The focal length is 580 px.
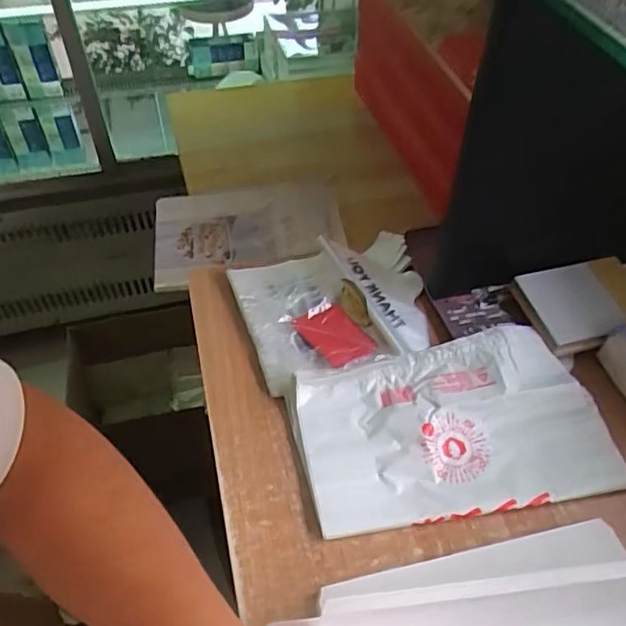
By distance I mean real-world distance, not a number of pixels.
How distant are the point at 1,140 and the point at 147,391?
0.752m

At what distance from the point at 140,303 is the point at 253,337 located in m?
0.953

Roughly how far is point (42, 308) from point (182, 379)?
0.541 m

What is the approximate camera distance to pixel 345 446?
559 mm

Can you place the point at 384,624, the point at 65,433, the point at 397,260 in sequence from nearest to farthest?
the point at 65,433 → the point at 384,624 → the point at 397,260

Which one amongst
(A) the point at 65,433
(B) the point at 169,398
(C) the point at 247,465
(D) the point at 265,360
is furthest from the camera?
(B) the point at 169,398

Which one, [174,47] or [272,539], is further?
[174,47]

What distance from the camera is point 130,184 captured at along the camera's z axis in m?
1.334

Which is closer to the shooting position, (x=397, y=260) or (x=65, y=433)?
(x=65, y=433)

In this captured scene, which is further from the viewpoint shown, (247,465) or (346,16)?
(346,16)

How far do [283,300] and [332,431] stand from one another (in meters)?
0.177

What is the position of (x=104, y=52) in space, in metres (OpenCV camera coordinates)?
(-0.529, -0.655, 1.557)

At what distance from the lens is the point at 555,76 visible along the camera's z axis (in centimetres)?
45.7

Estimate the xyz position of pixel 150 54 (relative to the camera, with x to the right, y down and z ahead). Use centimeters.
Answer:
(-43.2, -67.8, 162.6)

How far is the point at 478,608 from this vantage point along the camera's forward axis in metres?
0.443

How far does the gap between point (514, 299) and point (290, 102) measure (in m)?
0.742

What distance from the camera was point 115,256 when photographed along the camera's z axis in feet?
4.722

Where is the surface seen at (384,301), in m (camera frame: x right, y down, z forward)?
(0.085, -0.012, 0.679)

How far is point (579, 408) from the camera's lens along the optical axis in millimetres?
585

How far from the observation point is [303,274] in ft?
2.336

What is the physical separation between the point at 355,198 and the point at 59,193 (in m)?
0.692

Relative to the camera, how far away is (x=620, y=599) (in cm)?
44.8

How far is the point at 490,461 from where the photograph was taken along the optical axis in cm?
55.2
